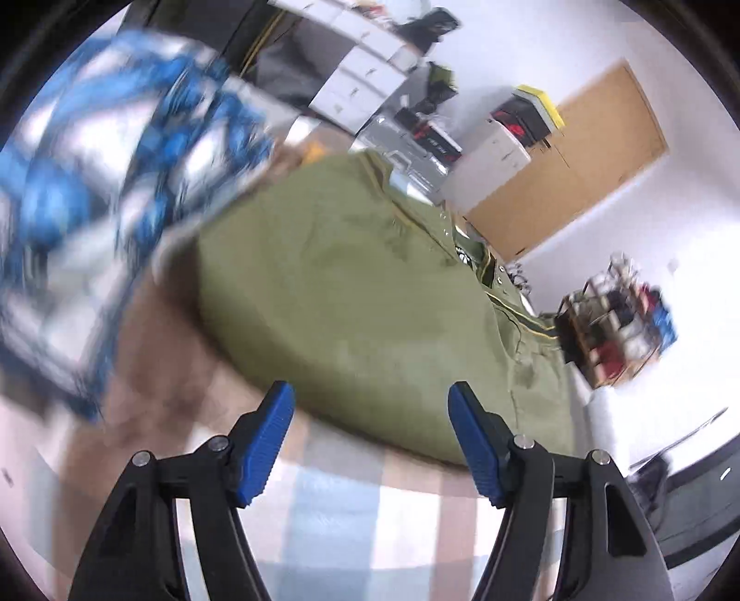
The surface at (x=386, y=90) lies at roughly 118.8 cm from the camera.
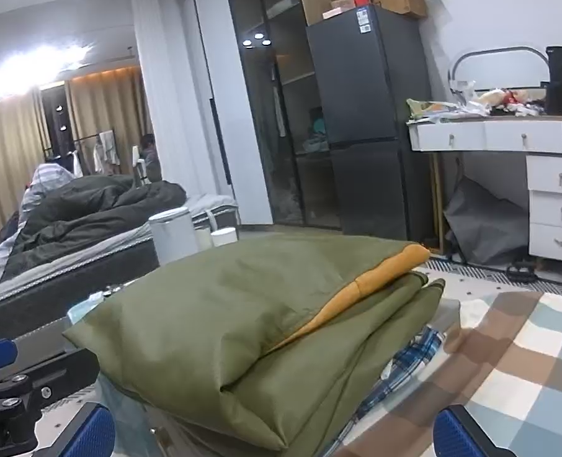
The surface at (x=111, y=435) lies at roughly 9.5 cm from the camera.
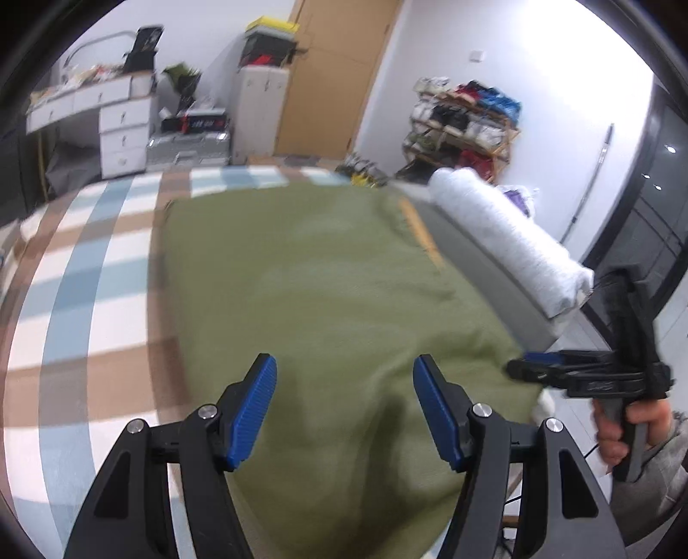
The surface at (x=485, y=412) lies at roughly 7.0 cm from the camera.
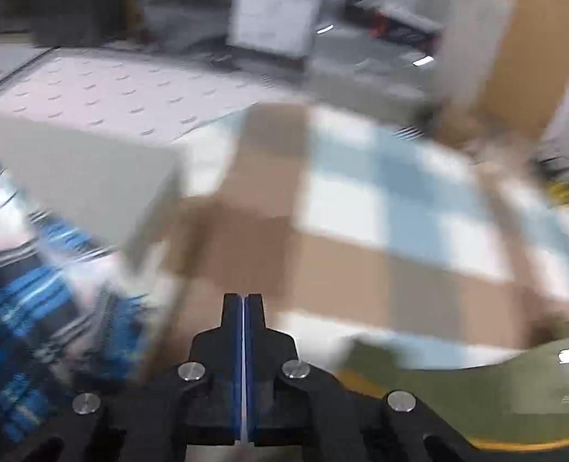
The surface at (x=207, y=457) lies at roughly 10.7 cm from the camera.
